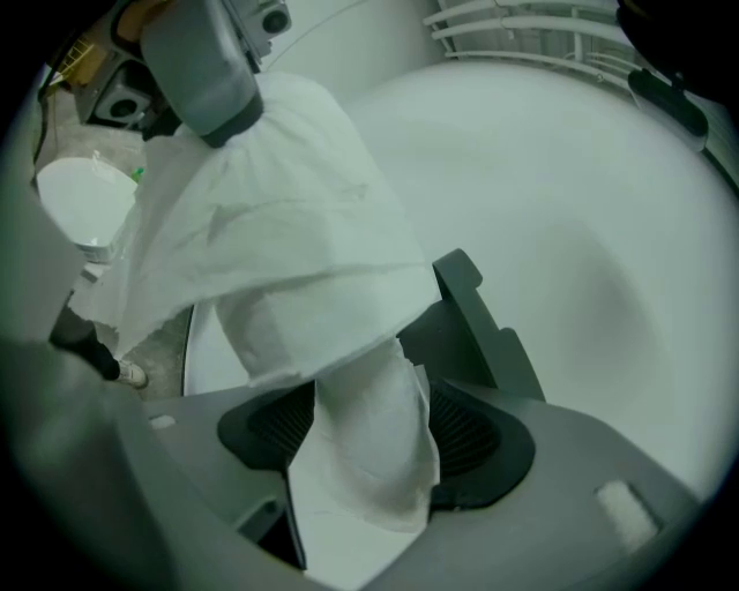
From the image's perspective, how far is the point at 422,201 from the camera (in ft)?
0.828

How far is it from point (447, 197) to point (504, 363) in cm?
24.8

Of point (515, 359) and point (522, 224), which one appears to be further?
point (522, 224)

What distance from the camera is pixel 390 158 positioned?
1.122ft

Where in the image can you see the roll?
(277,218)

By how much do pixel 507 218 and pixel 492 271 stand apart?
83 mm

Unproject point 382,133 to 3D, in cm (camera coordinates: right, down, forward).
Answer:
(3.5, -49.4, 42.8)

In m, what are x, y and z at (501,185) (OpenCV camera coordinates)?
(0.194, -0.160, 0.199)

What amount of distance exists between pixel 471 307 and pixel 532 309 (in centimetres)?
12.2

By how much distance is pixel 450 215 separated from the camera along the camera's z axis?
8.69 inches

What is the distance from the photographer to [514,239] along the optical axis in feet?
0.558

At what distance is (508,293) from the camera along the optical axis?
15.6cm

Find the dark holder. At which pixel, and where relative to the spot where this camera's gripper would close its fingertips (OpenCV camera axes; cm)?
[472,312], offset (6.1, -4.2, -2.1)

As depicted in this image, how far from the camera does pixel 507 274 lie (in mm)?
163

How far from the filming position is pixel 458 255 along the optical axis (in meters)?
0.100

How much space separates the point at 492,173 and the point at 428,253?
18.3 cm

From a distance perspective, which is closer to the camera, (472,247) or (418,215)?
(472,247)

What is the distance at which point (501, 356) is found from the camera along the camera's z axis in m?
0.070
